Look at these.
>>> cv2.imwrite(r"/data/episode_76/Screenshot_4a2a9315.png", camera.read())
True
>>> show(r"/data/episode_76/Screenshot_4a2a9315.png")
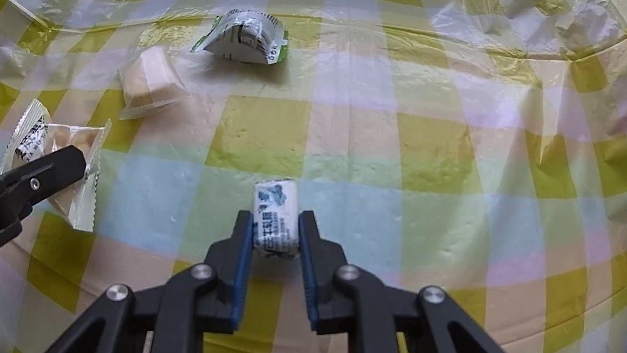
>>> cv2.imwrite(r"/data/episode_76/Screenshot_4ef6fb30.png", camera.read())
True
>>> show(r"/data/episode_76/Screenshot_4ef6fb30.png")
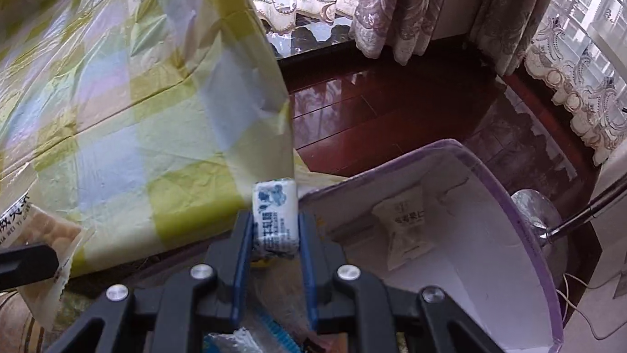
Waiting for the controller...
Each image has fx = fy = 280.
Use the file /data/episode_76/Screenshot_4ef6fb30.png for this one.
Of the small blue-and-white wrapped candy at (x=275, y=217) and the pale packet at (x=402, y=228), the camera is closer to the small blue-and-white wrapped candy.
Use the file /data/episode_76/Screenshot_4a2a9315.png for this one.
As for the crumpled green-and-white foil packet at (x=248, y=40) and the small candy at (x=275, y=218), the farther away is the crumpled green-and-white foil packet.
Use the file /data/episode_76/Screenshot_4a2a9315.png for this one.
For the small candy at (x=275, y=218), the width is 1.9 cm.
